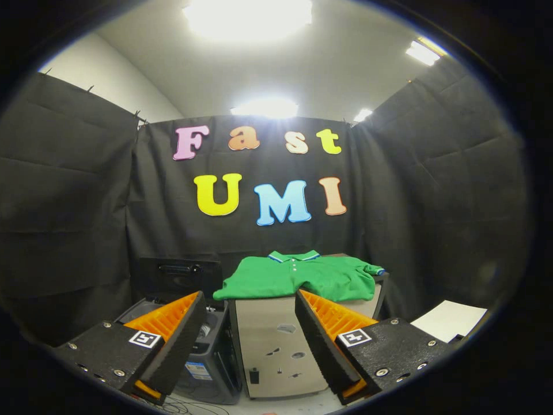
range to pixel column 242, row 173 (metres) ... 1.27
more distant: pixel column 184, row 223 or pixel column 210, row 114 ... pixel column 210, row 114
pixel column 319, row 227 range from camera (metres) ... 1.20
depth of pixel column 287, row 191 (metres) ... 1.25
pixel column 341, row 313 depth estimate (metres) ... 0.10
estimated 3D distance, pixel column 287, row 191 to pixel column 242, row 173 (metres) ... 0.34
